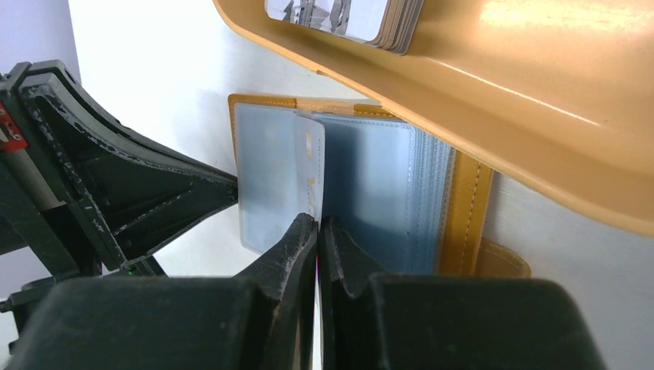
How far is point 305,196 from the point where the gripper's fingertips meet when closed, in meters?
0.03

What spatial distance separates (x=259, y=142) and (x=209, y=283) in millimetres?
169

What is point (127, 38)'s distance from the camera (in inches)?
13.62

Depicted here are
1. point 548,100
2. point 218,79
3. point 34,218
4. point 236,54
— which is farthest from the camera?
point 218,79

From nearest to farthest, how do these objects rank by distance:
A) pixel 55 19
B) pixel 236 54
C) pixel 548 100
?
pixel 548 100 → pixel 236 54 → pixel 55 19

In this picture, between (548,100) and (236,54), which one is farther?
(236,54)

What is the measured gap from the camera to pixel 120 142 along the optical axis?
0.17m

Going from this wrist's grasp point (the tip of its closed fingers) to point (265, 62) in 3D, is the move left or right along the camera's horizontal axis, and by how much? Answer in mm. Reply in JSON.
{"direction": "left", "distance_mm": 31}

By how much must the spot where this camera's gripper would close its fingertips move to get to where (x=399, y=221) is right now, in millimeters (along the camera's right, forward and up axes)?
(31, -23, 4)

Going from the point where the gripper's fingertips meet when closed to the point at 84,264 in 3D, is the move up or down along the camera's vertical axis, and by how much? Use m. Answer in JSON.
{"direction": "down", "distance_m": 0.023}

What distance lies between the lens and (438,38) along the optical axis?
113 mm

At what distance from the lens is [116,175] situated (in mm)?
169

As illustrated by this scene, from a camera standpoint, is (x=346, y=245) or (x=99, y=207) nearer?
(x=346, y=245)

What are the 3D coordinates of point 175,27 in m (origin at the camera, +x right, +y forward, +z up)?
(-0.118, 0.261, 0.124)

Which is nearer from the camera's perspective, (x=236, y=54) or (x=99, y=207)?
(x=99, y=207)

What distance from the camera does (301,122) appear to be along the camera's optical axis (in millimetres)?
163

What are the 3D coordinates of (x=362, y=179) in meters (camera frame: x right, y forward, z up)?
(0.016, 0.135, 0.001)

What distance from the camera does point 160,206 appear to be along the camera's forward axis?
190 millimetres

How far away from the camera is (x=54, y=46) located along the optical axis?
54.4 centimetres

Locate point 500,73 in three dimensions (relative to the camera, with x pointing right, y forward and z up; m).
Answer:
(0.054, 0.102, 0.034)

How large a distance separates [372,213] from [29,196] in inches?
5.70

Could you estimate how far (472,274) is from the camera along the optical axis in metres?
0.11

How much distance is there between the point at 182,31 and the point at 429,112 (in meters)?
0.24

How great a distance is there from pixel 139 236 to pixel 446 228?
16.6 cm

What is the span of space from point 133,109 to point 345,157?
336 millimetres

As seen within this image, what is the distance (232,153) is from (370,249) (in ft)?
0.44

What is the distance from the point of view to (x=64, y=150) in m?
0.14
